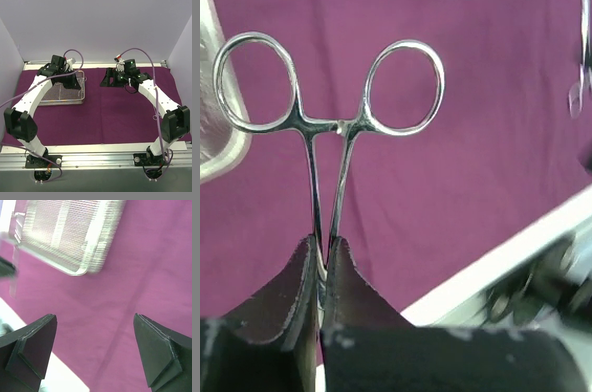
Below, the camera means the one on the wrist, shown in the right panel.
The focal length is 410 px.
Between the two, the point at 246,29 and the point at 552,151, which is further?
the point at 552,151

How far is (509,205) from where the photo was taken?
561mm

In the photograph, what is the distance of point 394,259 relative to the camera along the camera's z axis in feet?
1.50

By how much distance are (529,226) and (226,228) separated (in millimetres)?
435

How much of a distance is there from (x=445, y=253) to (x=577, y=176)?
10.64 inches

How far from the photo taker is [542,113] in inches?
21.39

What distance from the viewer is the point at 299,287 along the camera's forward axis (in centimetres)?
9.4

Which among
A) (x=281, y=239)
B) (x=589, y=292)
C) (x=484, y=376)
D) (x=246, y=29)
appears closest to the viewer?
(x=484, y=376)

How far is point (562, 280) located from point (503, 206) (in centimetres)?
15.4

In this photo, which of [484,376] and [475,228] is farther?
[475,228]

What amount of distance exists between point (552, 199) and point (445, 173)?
0.769 ft

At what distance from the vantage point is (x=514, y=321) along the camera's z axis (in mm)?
668

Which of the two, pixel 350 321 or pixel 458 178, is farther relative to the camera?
pixel 458 178

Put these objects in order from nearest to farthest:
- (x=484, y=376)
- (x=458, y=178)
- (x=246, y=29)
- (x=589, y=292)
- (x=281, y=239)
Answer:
1. (x=484, y=376)
2. (x=246, y=29)
3. (x=281, y=239)
4. (x=458, y=178)
5. (x=589, y=292)

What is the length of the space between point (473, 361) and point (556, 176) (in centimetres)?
62.1

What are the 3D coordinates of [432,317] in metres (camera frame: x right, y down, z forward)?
(0.045, 0.156, 0.536)

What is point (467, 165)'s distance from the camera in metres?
0.48

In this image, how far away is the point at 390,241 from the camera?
0.45 m

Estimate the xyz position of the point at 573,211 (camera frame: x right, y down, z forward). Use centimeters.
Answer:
(27.3, 2.4, 67.7)

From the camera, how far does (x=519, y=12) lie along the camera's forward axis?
1.509ft

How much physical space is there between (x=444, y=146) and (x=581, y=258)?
427 mm

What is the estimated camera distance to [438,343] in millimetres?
33

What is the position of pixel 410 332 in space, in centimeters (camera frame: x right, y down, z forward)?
(0.1, 1.1, 3.3)
